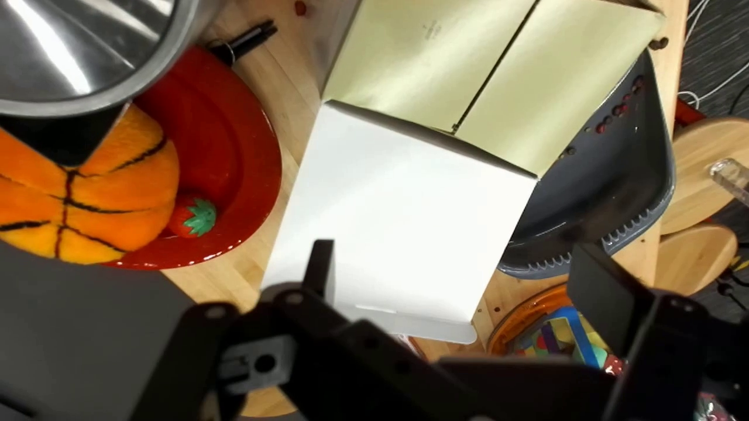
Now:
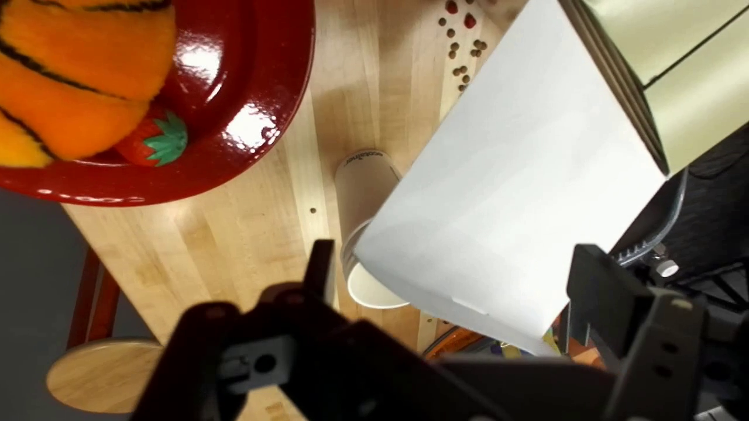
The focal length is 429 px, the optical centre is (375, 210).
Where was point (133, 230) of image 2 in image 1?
[208, 278]
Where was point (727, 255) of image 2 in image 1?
out of view
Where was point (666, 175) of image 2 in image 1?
[535, 178]
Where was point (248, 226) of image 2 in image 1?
hidden
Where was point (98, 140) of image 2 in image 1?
[145, 235]
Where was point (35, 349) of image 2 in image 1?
hidden
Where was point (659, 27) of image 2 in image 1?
[430, 100]
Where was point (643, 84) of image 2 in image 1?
[450, 131]
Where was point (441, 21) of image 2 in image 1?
hidden
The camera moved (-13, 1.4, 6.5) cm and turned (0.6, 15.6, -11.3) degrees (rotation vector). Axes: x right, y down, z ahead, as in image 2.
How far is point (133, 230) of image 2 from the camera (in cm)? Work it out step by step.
Same point in image 1: (208, 278)
Lens distortion: small
Corrected for the turn = (208, 278) rotated by (-0.6, -15.6, 11.3) degrees = (40, 242)
Shift in x = 40 − 133 = -93 px
Pixels from centre = 40 − 375 = -335 px
Depth = (focal length × move right − pixels from centre × move ahead) / shift = (429 × (-13) − (-335) × 6.5) / (-93) = (-5577 − (-2177.5)) / (-93) = -3399.5 / (-93) = 36.6 cm
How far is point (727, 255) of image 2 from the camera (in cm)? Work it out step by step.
Same point in image 1: out of view, so can't triangulate
Estimated depth ≈ 281.8 cm
